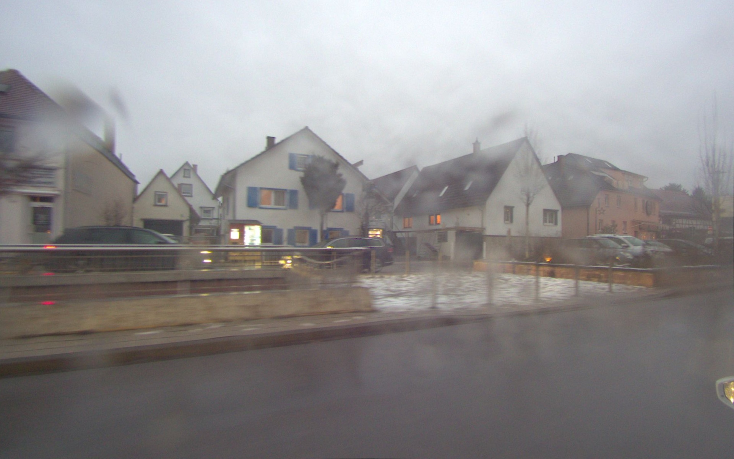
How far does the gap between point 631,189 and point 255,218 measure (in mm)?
41258

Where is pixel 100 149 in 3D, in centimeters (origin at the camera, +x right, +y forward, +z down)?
(-1574, 2199, -466)

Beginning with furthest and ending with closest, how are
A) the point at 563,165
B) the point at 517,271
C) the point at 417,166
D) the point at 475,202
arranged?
the point at 563,165 > the point at 417,166 > the point at 475,202 > the point at 517,271

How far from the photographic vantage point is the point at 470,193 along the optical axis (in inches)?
1192

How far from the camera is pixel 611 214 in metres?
40.4

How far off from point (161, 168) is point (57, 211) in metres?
16.4

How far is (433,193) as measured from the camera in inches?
1396

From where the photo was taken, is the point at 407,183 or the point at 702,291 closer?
the point at 702,291

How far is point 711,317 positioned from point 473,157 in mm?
28528

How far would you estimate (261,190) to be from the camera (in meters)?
22.7

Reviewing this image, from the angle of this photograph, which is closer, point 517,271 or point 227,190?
point 517,271

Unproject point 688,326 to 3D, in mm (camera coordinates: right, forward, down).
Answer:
(5328, 6287, 1506)

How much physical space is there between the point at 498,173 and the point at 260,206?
59.1ft

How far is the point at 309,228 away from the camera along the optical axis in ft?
76.9

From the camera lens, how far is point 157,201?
32.9 m

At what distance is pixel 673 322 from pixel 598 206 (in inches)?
1484

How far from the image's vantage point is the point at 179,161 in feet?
157

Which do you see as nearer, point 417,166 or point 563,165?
point 417,166

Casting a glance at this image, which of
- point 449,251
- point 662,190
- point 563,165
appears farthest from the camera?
point 662,190

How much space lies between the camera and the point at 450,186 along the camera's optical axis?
33.8 metres

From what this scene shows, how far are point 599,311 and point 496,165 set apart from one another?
24.3 metres

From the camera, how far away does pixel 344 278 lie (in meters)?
7.04

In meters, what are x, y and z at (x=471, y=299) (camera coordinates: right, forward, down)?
(2.22, 8.20, 1.41)
